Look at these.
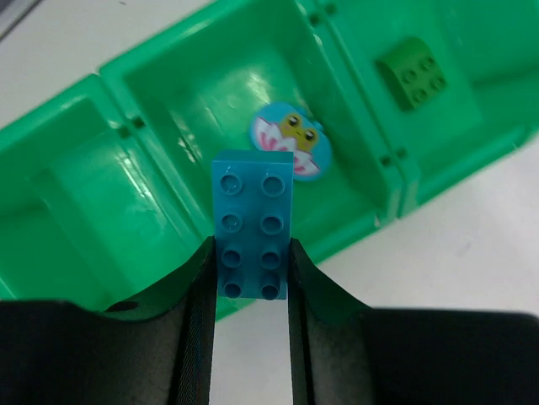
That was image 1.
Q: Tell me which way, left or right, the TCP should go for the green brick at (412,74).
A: right
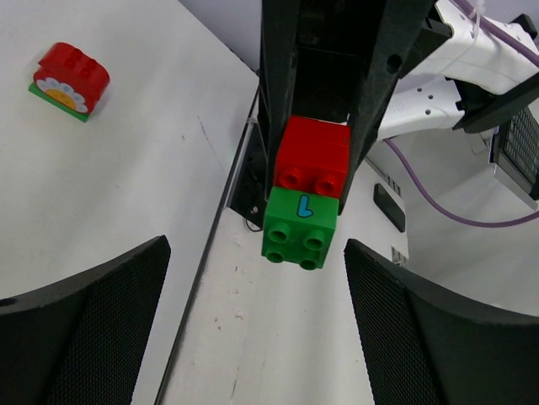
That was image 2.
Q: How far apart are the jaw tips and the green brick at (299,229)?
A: roughly 22 millimetres
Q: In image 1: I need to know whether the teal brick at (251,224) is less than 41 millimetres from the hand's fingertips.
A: yes
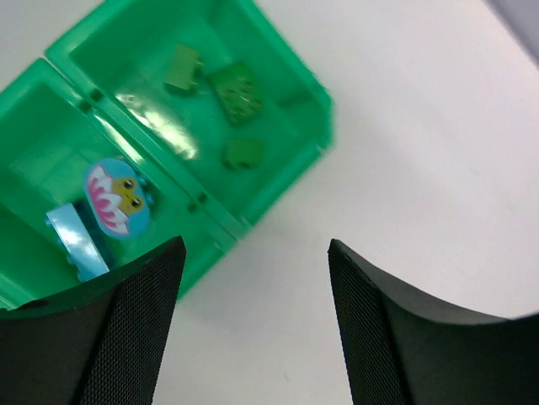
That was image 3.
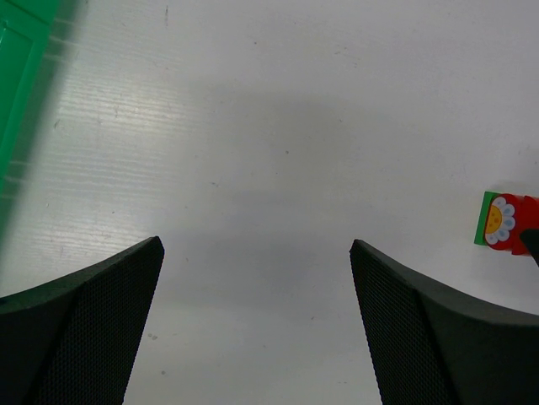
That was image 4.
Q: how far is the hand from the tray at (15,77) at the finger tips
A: roughly 227 millimetres
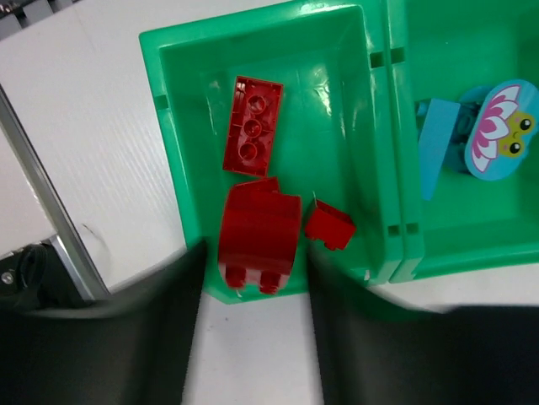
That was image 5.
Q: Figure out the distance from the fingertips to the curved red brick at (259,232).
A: roughly 7 millimetres
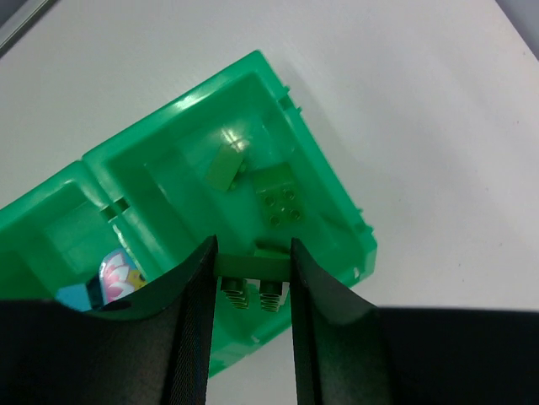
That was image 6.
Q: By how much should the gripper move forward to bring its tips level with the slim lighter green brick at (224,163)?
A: roughly 101 millimetres
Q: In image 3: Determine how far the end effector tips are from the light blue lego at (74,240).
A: roughly 179 millimetres
